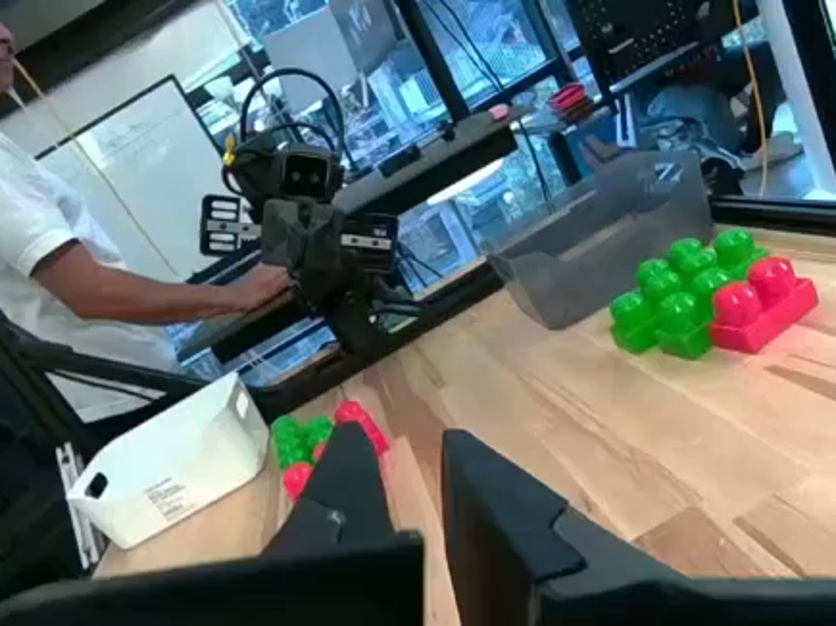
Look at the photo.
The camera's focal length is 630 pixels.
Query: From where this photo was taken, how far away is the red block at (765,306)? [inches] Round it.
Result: 16 inches from the camera.
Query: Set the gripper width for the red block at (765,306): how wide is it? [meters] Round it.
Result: Looks like 0.04 meters.
